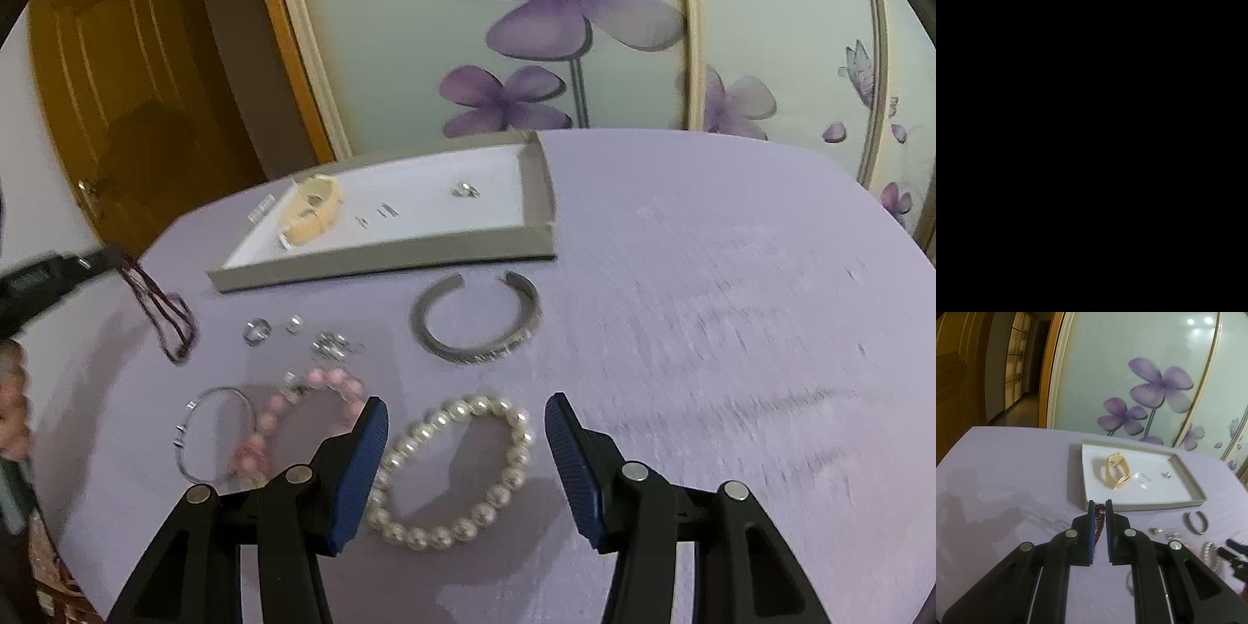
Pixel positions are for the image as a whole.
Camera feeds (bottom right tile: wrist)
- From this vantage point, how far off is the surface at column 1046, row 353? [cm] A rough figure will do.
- 48 cm
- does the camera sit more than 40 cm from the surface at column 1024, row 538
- No
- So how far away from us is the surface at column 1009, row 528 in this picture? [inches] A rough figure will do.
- 7 in
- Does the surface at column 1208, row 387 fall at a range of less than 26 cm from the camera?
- No
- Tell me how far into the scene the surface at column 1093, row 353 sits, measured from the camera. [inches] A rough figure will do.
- 20 in
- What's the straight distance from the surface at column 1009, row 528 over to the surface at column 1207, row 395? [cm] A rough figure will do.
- 116 cm
